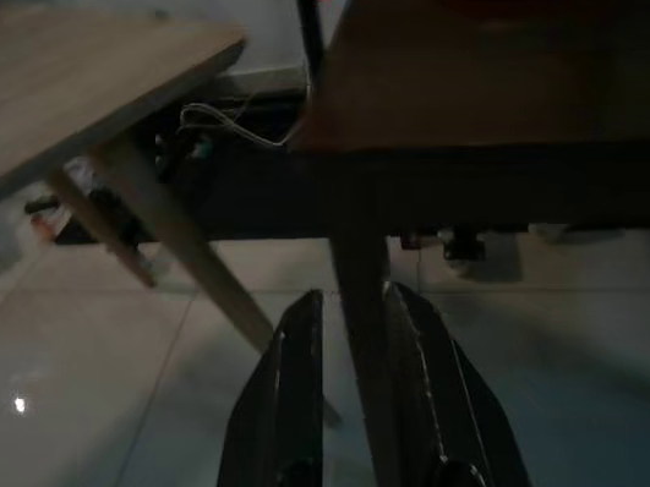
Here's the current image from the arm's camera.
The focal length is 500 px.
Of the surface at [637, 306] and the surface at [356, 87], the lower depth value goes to the surface at [356, 87].
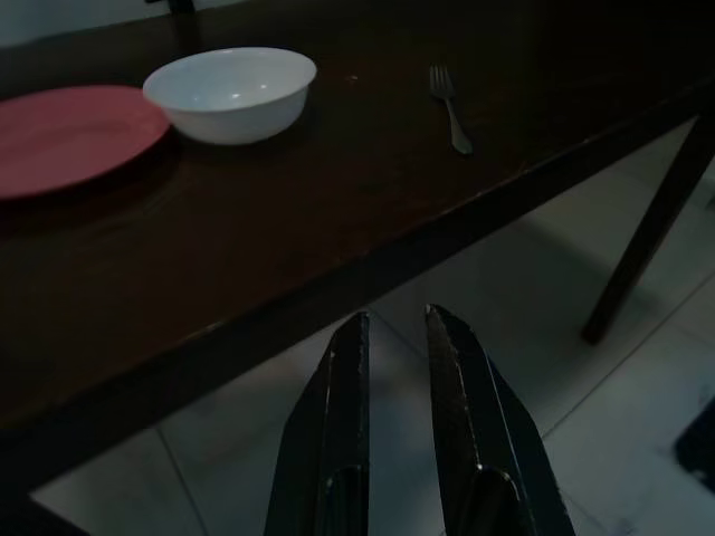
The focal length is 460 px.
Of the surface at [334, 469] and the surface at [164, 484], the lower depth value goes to the surface at [334, 469].
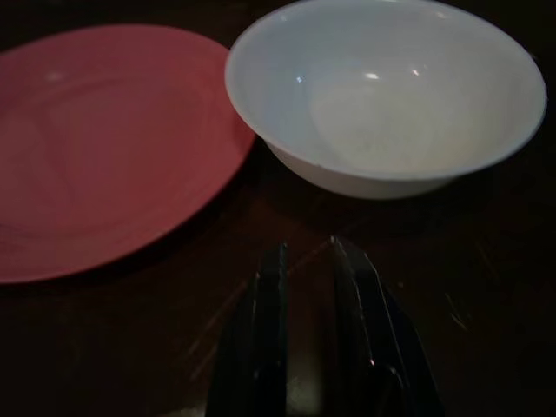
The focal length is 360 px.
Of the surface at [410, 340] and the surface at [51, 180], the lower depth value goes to the surface at [410, 340].
